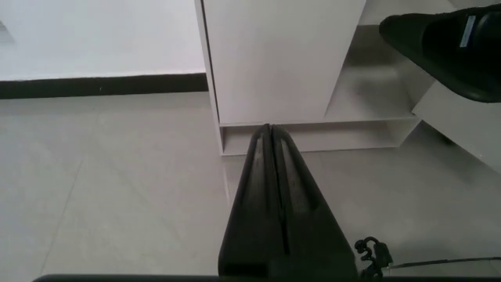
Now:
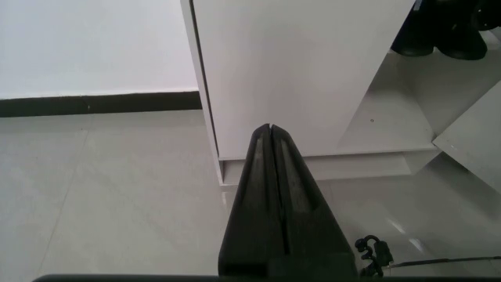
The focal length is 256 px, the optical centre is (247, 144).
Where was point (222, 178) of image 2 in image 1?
[223, 147]
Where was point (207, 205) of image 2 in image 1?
[210, 173]
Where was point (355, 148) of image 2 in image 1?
[342, 116]
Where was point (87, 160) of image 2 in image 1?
[99, 135]
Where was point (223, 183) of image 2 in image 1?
[224, 153]
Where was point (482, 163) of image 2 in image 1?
[454, 125]
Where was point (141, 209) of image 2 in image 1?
[149, 176]
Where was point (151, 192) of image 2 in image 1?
[158, 162]
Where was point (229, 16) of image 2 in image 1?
out of view
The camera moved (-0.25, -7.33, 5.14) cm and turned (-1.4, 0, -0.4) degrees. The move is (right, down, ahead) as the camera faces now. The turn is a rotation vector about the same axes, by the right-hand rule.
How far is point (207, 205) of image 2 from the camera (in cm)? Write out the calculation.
In image 1: (210, 173)
Lens distortion: small
Without the rotation = (210, 173) rotated by (1.4, 0, 0.4) degrees = (210, 166)
Shift in y = 166 − 205 = -39 px
Pixels from centre = 166 − 144 = 22 px
Depth = (focal length × move down − pixels from centre × move ahead) / shift = (256 × (-7.33) − 22 × 5.14) / (-39) = (-1876.48 − 113.08) / (-39) = -1989.56 / (-39) = 51.0 cm
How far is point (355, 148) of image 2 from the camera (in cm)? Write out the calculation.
In image 1: (342, 116)
Lens distortion: small
Without the rotation = (342, 116) rotated by (1.4, 0, 0.4) degrees = (342, 110)
Shift in y = 110 − 148 = -38 px
Pixels from centre = 110 − 144 = -34 px
Depth = (focal length × move down − pixels from centre × move ahead) / shift = (256 × (-7.33) − (-34) × 5.14) / (-38) = (-1876.48 − (-174.76)) / (-38) = -1701.72 / (-38) = 44.8 cm
